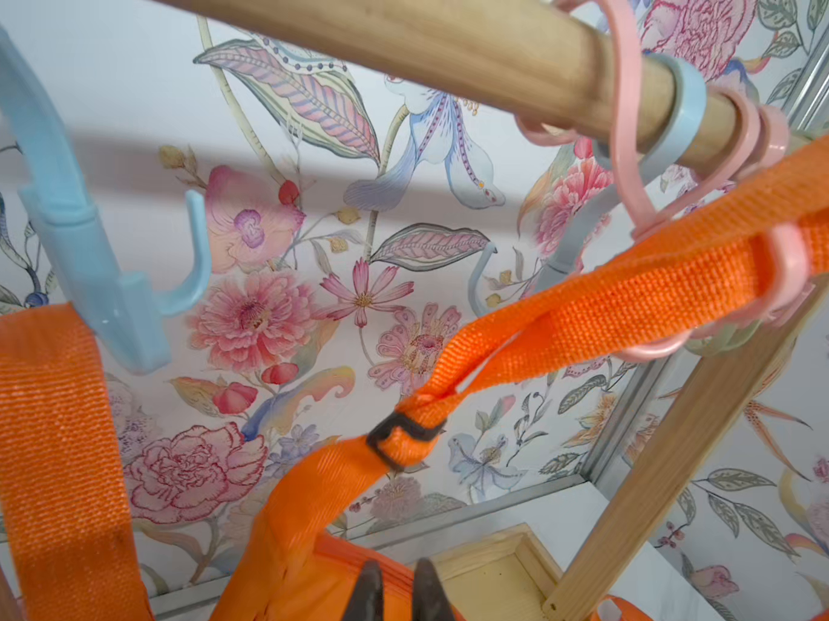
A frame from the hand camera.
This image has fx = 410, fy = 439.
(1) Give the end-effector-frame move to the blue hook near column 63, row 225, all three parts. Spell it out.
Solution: left three inches; up three inches; forward one inch
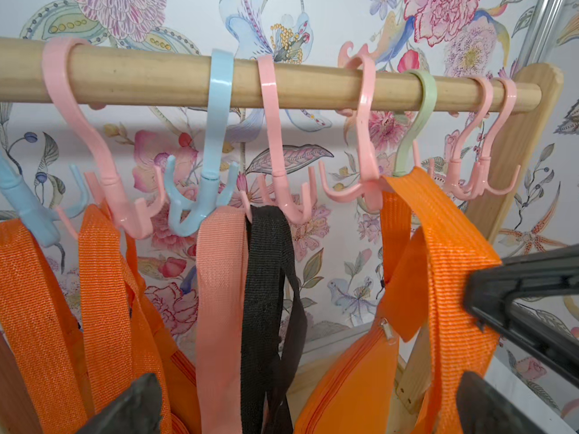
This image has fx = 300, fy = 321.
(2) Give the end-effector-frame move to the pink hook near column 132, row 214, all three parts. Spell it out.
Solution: left five inches; up zero inches; forward five inches
